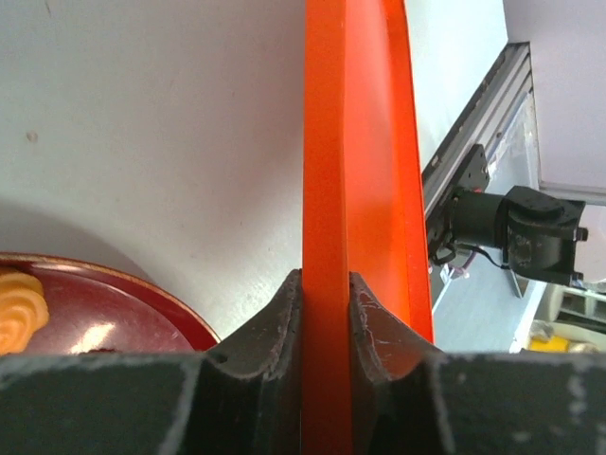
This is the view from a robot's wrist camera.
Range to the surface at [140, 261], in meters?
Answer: Close to 0.234 meters.
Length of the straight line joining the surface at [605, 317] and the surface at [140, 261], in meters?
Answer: I'd say 3.732 meters.
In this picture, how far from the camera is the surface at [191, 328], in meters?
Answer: Close to 0.245 meters.
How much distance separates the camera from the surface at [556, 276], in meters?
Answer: Roughly 0.388 meters from the viewpoint.
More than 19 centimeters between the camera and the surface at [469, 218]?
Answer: Yep
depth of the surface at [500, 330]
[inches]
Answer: 28.5 inches or so.
